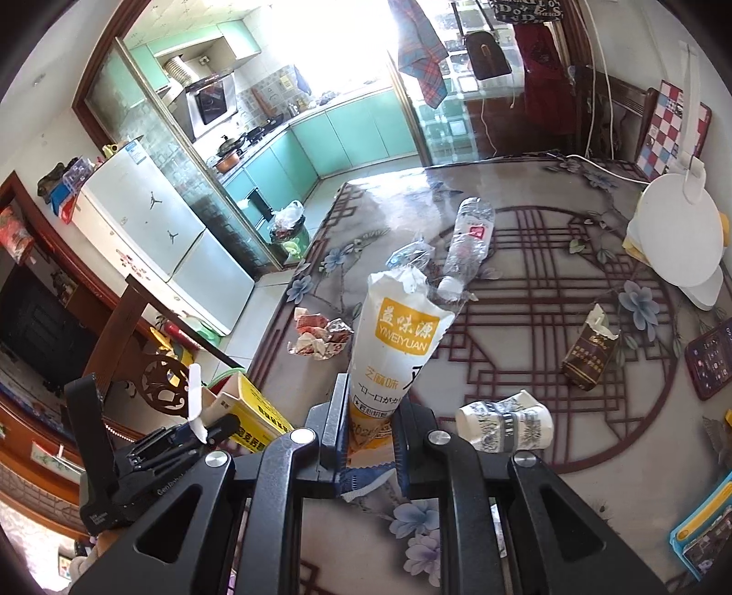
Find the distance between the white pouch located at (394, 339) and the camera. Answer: Roughly 3.2 inches from the viewpoint.
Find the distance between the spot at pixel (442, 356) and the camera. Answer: Roughly 13.3 inches from the viewpoint.
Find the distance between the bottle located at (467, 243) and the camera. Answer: Roughly 14.3 inches from the viewpoint.
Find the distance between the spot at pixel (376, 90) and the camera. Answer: Roughly 74.1 inches from the viewpoint.
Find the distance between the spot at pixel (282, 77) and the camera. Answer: Roughly 86.7 inches from the viewpoint.
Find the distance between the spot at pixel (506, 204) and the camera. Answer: Roughly 17.8 inches from the viewpoint.
